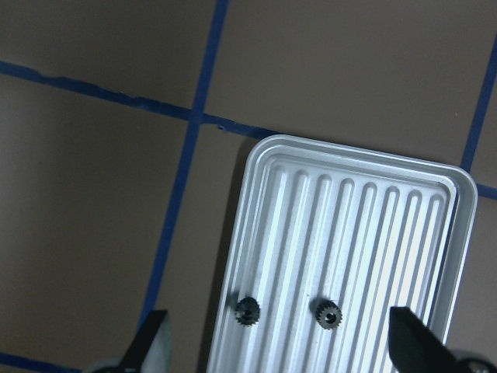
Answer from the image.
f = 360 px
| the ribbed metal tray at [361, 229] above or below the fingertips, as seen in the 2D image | above |
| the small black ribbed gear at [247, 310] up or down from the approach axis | down |
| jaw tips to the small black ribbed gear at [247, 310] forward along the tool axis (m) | 0.141 |
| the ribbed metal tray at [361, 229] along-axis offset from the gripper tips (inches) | 6.0 |
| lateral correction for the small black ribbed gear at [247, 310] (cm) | left 1.5 |
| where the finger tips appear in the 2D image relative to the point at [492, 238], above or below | below |
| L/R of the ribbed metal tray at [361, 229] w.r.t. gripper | right |
